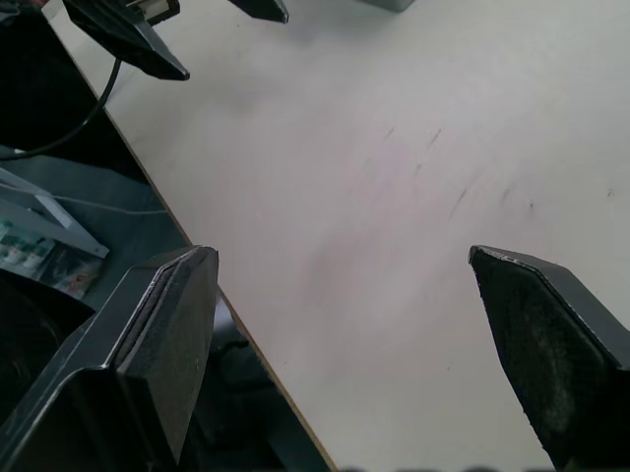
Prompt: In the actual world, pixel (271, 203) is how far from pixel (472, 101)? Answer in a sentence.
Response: The distance of pixel (271, 203) from pixel (472, 101) is about 11.4 cm.

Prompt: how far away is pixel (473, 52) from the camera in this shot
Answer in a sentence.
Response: Pixel (473, 52) sits 19.2 cm from the camera.

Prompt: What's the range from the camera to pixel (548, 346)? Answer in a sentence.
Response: The distance between the lens and pixel (548, 346) is 7.0 cm.

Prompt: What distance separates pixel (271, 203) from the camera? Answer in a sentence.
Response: The camera is separated from pixel (271, 203) by 21.4 cm.

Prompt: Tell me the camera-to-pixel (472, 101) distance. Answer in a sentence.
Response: The z-distance from the camera to pixel (472, 101) is 18.1 cm.

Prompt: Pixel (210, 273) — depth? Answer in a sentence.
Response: The z-distance from the camera to pixel (210, 273) is 9.2 cm.

